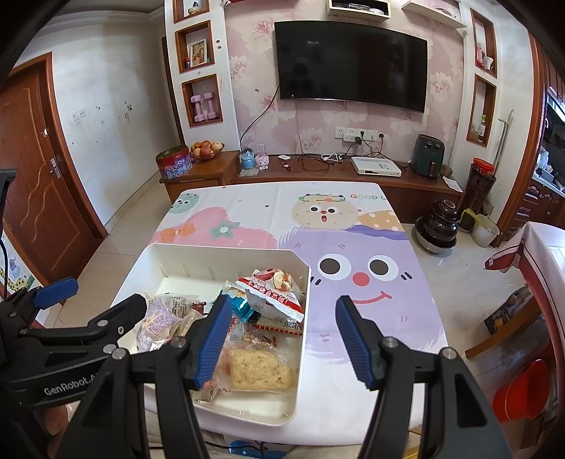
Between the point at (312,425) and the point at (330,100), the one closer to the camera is the point at (312,425).
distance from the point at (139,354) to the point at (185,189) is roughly 1.426 metres
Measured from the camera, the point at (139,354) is 0.065 metres away.
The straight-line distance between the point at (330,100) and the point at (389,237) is 1.297 metres.
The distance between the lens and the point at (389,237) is 0.451 metres.
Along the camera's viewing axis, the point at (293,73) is 1.122 metres out.
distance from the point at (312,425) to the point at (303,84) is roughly 1.629 metres
